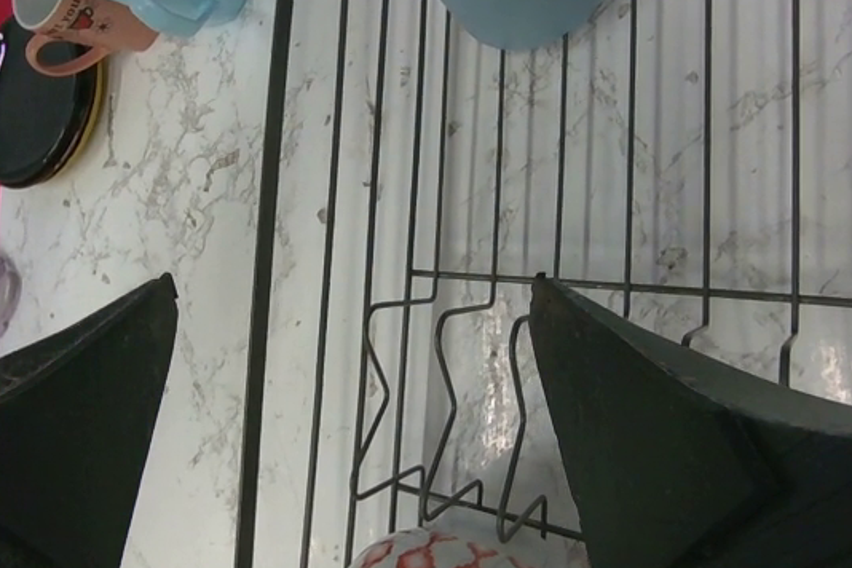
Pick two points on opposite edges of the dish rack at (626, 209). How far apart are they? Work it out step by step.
Real size ≈ 24.3 cm
Opposite edges: (326, 205), (819, 205)
Size in the image = 819 - 326 = 493 px
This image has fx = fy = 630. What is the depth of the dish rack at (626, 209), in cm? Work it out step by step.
Depth = focal length · real size / size in the image = 630 · 24.3 / 493 = 31.1 cm
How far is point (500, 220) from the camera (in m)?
0.32
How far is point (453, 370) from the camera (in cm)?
32.7
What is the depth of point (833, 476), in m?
0.06
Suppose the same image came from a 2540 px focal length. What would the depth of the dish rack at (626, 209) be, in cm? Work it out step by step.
Depth = focal length · real size / size in the image = 2540 · 24.3 / 493 = 125.2 cm
